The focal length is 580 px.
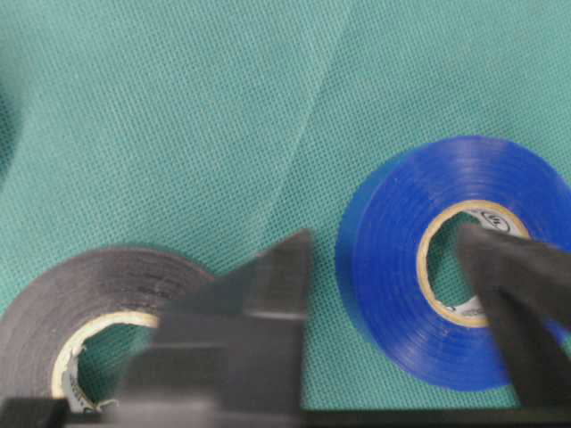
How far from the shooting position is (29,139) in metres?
0.164

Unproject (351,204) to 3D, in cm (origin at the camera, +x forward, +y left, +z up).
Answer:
(17.7, -2.1, 0.5)

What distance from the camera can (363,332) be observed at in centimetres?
17.3

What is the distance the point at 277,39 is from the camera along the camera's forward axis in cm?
17.6

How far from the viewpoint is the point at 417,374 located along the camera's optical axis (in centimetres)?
16.7

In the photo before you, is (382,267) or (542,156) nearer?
(382,267)

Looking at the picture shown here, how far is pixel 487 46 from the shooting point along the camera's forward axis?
188 mm

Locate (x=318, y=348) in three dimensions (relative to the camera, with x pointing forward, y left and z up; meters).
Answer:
(0.180, -0.011, -0.039)

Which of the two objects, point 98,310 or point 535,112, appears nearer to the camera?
point 98,310

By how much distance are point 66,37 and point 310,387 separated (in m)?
0.127

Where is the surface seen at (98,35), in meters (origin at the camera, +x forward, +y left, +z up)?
(0.167, 0.053, 0.054)

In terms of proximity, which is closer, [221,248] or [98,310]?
[98,310]

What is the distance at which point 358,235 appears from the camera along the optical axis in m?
0.163

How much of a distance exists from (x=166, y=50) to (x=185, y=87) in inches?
0.48

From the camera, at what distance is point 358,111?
0.181m

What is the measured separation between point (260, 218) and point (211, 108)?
0.036 metres

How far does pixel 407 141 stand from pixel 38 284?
4.56 inches

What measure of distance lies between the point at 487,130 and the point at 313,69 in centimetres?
6.0

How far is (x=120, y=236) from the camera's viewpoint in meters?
0.169

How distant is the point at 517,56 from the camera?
0.190m

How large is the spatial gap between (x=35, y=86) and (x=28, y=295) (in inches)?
2.36
